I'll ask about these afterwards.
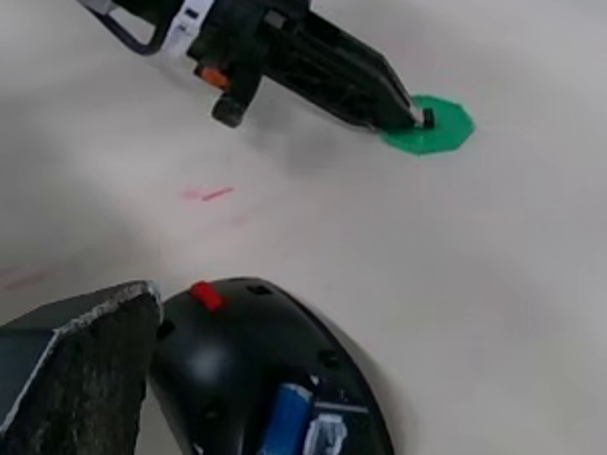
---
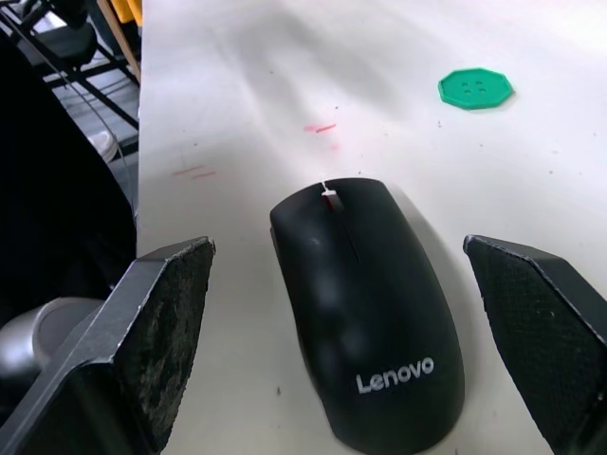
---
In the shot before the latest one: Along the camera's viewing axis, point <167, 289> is 30.9 centimeters out.
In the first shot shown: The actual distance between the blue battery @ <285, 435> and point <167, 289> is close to 10.3 centimeters.
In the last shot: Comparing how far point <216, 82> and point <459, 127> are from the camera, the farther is point <216, 82>.
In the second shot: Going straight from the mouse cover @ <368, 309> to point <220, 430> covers 7.0 centimeters.
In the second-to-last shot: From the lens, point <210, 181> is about 36.2 centimeters away.
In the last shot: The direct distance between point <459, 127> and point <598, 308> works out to 18.8 centimeters.
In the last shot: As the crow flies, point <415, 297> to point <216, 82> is 26.7 centimeters.
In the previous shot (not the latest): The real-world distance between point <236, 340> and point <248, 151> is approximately 15.0 centimeters.
